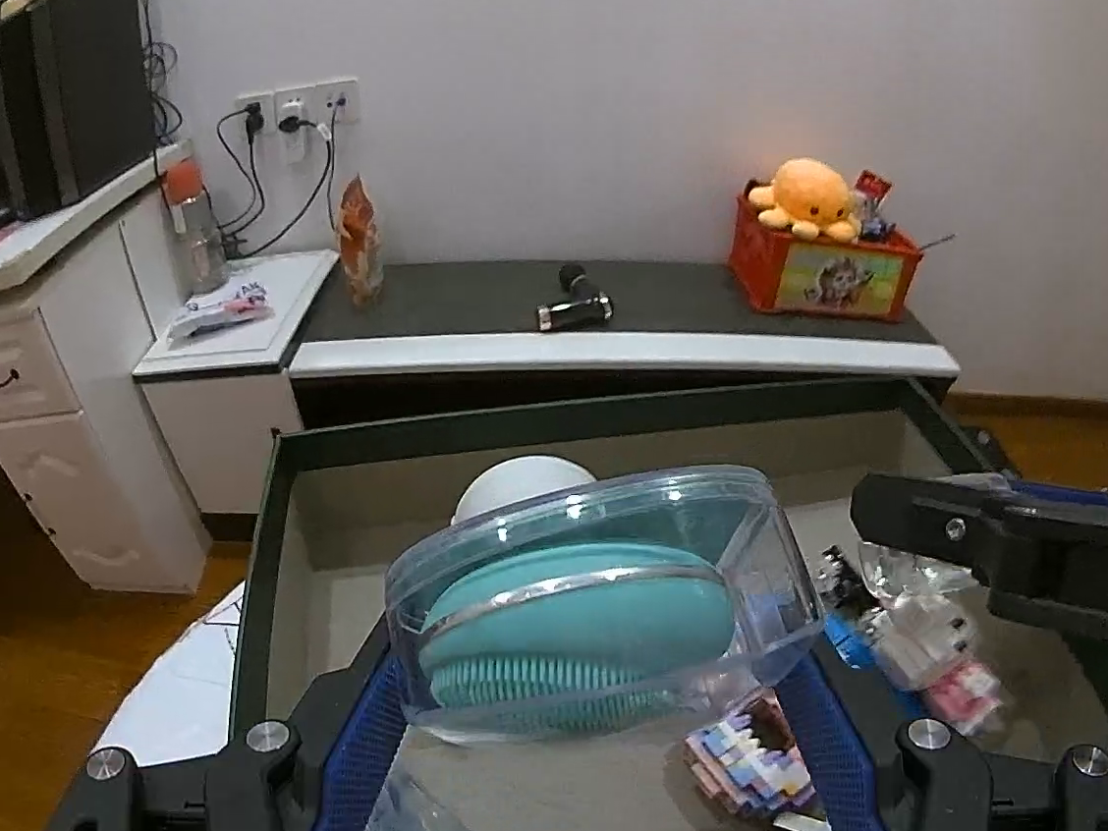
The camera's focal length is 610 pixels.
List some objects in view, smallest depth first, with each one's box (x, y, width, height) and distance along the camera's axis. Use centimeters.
- teal silicone brush: [419, 541, 317, 194], 8.3 cm
- white round object: [452, 455, 144, 69], 17.7 cm
- orange octopus plush: [748, 158, 112, 85], 91.9 cm
- red toy box: [728, 182, 194, 139], 99.8 cm

